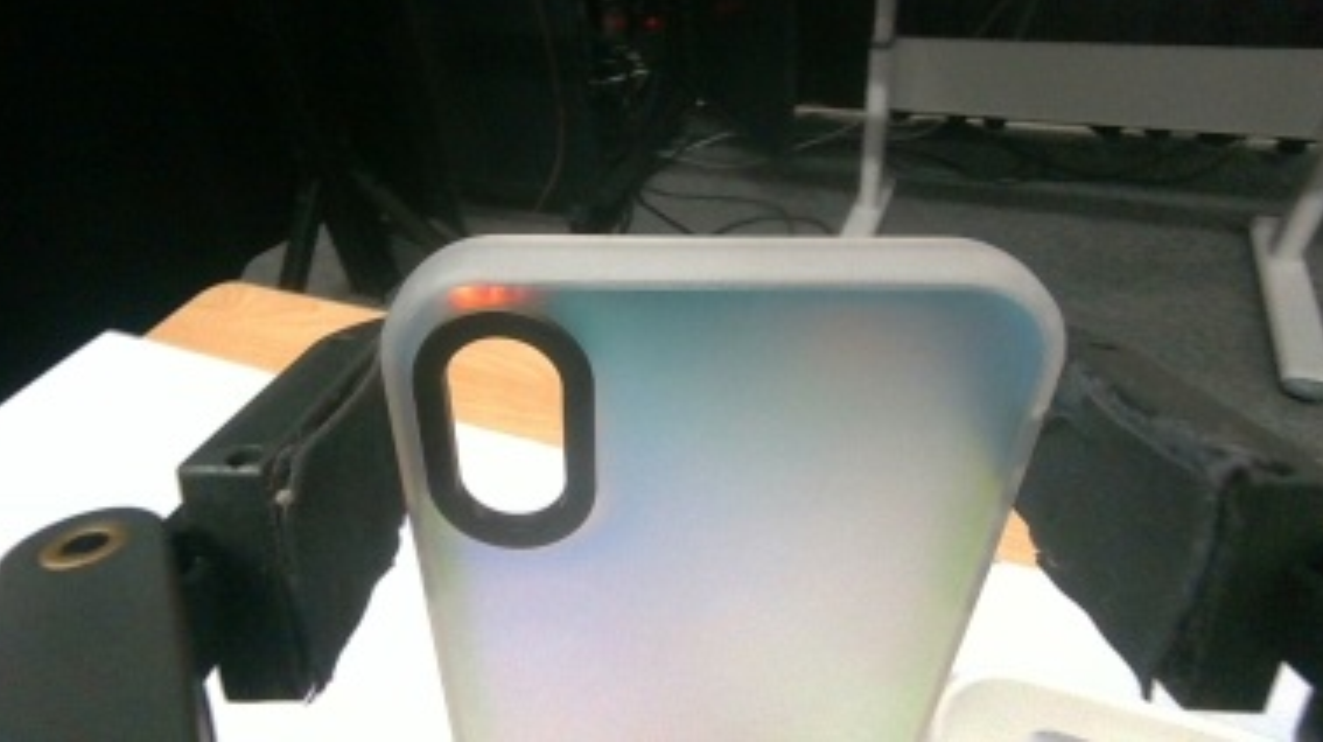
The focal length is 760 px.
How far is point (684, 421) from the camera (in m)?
0.078
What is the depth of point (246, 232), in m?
1.476
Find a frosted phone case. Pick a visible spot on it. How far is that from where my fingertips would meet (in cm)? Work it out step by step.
Where the fingertips would meet: at (688, 365), depth ≈ 11.2 cm
Frosted phone case: at (729, 596), depth ≈ 8.9 cm
Forward = object depth − fingertip depth = 8.9 − 11.2 = -2.3 cm
Right of the fingertips ≈ 0.3 cm
Down from the fingertips ≈ 2.6 cm
Total distance = √(forward² + right² + down²) = √((-2.3)² + 0.3² + 2.6²) = 3.5 cm
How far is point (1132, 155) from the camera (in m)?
1.807
